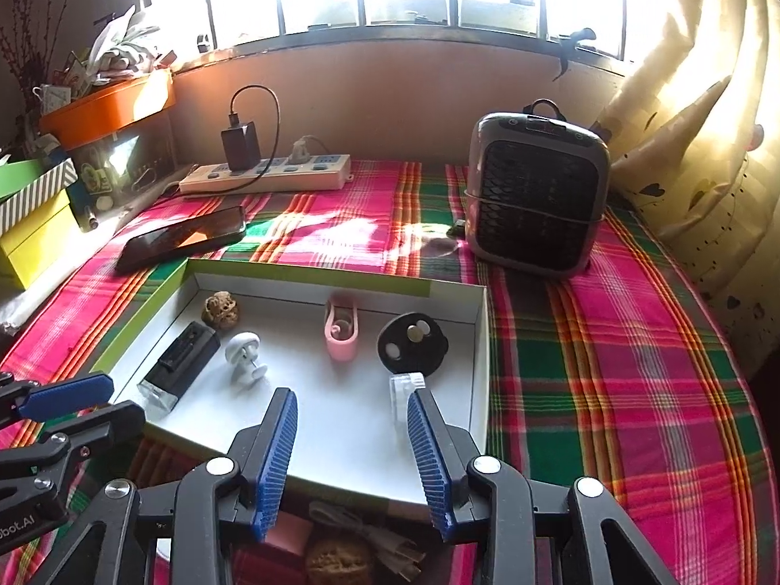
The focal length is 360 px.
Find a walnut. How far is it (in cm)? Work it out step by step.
Pixel: (222, 314)
Edges: (220, 291), (220, 329)
Size in the image = 329 - 291 = 38 px
True size: about 2.8 cm
Depth = focal length * true size / size in the image = 360 * 2.8 / 38 = 26.5 cm
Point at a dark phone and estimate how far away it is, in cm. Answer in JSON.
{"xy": [206, 233], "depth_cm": 36.1}
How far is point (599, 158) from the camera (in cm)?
19.5
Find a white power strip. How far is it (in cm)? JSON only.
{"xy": [327, 171], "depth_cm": 42.6}
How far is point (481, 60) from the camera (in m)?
0.397
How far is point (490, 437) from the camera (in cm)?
18.2
